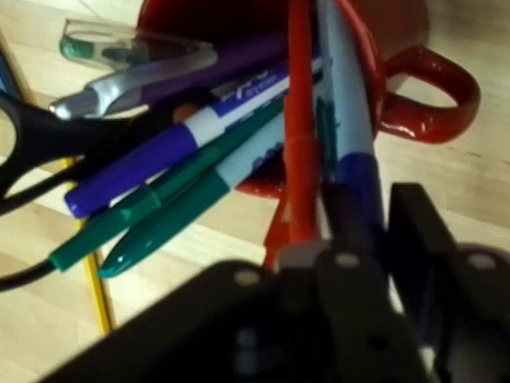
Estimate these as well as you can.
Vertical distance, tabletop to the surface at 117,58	103 mm.
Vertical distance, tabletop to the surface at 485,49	0 mm.
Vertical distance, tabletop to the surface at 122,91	112 mm.
